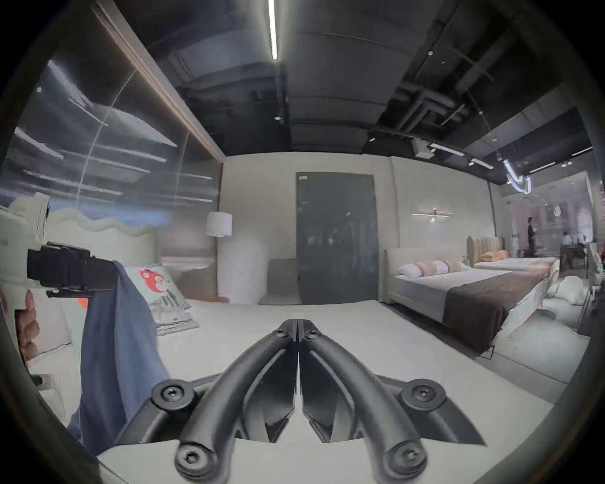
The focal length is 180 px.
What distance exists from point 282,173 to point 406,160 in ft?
8.356

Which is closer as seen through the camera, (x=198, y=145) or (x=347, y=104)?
(x=347, y=104)

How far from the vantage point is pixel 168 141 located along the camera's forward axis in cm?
142.4

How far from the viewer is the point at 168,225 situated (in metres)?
1.598

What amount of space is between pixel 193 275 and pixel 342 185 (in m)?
2.764

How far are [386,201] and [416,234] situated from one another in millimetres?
869

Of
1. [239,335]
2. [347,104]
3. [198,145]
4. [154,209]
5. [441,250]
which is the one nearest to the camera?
[239,335]

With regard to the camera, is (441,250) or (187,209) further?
(441,250)

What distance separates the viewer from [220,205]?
9.679 ft

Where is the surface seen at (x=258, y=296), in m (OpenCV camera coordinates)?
(-0.731, 0.895, 2.836)

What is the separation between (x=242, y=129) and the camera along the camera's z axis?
306.2cm

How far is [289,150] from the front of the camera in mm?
3034

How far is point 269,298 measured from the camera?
6.031 feet

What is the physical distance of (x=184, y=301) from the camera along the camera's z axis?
1067 millimetres

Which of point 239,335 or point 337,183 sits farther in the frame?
point 337,183

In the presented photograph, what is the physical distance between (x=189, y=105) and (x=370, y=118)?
327.1 centimetres

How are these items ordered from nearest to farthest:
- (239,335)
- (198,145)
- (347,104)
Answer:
(239,335) → (347,104) → (198,145)

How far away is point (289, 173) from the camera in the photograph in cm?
300.9

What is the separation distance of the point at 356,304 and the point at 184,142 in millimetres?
2642

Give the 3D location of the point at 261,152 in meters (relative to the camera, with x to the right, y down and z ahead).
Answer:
(-0.776, -1.685, 3.031)

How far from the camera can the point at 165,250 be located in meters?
1.537

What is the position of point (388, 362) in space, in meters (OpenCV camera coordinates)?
(0.310, 0.433, 0.508)

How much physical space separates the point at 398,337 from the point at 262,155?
3332 millimetres
